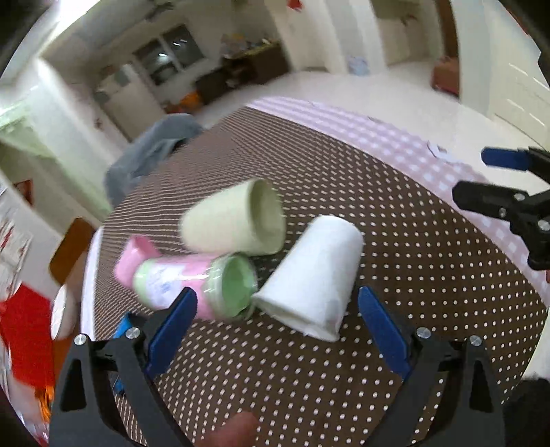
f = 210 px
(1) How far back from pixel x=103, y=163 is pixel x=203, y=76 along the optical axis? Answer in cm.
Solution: 179.3 cm
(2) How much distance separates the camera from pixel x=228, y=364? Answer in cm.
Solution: 17.9 cm
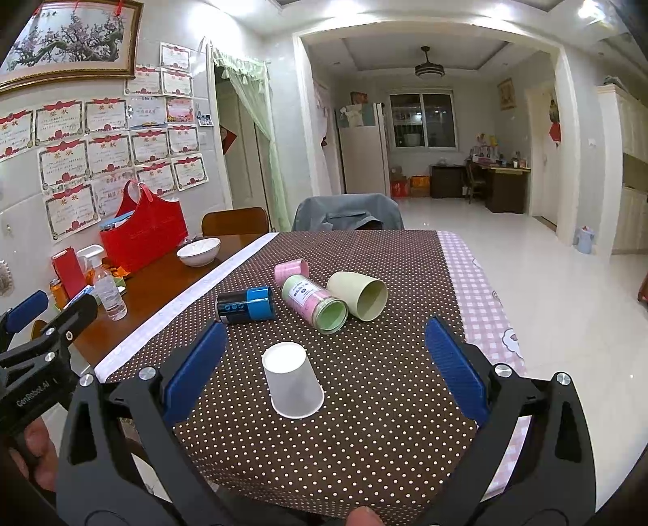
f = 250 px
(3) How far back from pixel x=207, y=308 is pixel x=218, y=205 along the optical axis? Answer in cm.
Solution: 112.6 cm
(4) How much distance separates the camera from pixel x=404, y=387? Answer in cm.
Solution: 29.2 cm
